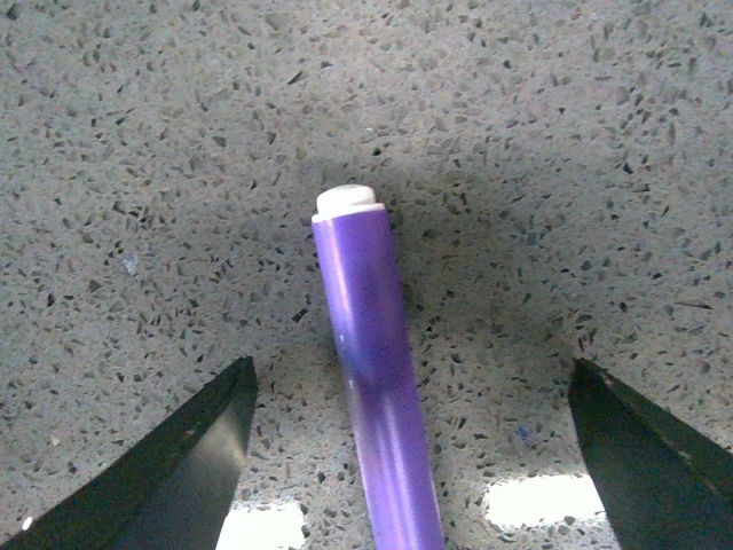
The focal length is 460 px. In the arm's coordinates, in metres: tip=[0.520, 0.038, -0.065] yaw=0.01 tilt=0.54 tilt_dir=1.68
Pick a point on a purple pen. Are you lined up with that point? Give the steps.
Purple pen: pixel (378, 391)
Where the gripper would land: (406, 377)
Gap right in the image ≈ -0.006 m
Gap up in the image ≈ -0.001 m
Image right, in the arm's axes = (cos(yaw), sin(yaw)) = (cos(0.01), sin(0.01)) = (1.000, 0.010)
Image up, in the arm's axes = (-sin(yaw), cos(yaw)) = (-0.010, 1.000)
Move = gap right * image right + gap up * image up = -0.006 * (1.000, 0.010) + (-0.001) * (-0.010, 1.000) = (-0.006, -0.001) m
Goal = tip + move = (0.520, 0.038) + (-0.006, -0.001) = (0.514, 0.037) m
Distance to move = sqrt((-0.006)^2 + (-0.001)^2) = 0.006 m
Lined up (within 0.02 m)? 0.006 < 0.02, so yes
